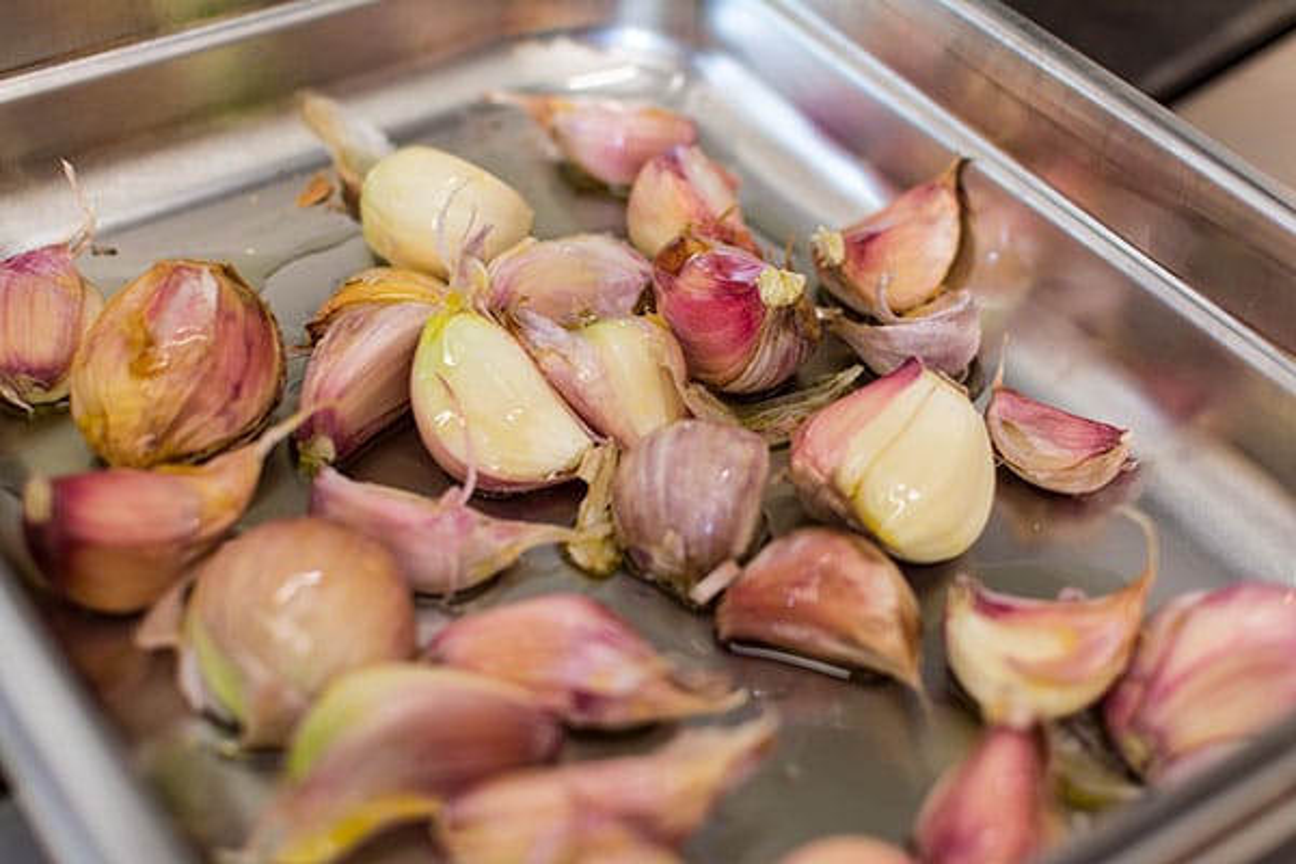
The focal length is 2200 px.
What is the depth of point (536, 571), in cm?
31.7
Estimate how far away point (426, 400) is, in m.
0.319
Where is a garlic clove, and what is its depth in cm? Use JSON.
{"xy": [579, 664], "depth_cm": 28.2}
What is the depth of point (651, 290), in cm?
34.9
